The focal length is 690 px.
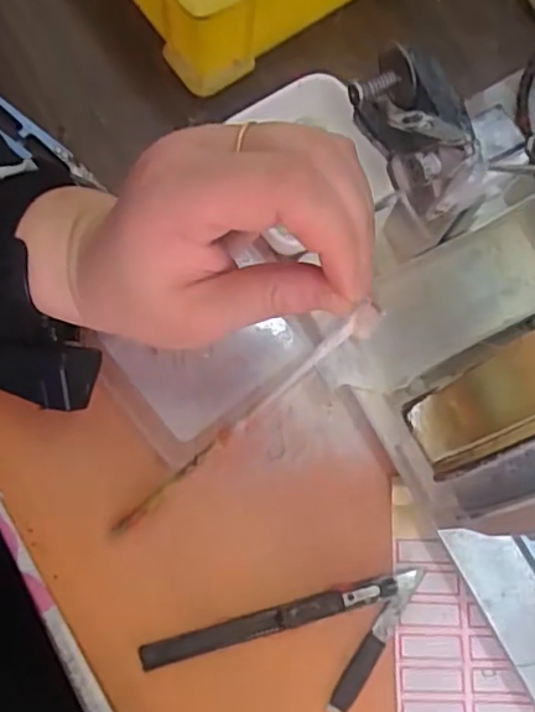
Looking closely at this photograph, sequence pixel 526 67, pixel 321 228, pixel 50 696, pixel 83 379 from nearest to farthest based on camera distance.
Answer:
pixel 321 228 → pixel 83 379 → pixel 526 67 → pixel 50 696

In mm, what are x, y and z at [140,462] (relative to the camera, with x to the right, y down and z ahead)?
(-65, 54, 346)

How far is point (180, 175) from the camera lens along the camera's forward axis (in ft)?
0.73

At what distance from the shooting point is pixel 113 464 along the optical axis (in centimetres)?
34.4

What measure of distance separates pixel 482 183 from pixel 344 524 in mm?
172

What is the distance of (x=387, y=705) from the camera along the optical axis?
0.33 m

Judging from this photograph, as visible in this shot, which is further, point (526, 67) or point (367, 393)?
point (526, 67)

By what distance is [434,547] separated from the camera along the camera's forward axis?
349 mm

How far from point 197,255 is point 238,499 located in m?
0.15

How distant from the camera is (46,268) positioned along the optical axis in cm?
28.2

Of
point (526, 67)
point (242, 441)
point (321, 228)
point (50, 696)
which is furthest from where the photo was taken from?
point (50, 696)

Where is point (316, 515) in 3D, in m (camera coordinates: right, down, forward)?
(0.024, 0.080, 0.344)

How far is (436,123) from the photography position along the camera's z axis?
25.9 centimetres

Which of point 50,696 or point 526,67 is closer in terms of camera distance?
point 526,67

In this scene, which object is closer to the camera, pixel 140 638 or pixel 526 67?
pixel 140 638

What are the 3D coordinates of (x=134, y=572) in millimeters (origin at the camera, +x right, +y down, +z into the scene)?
(-65, 106, 332)

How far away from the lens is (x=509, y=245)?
1.197ft

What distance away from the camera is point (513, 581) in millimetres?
329

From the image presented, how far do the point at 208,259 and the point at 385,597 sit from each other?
19.7cm

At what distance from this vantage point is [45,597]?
0.33 meters

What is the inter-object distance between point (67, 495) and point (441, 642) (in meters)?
0.20

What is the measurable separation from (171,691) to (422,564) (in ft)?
0.45

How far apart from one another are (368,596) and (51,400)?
18.0cm
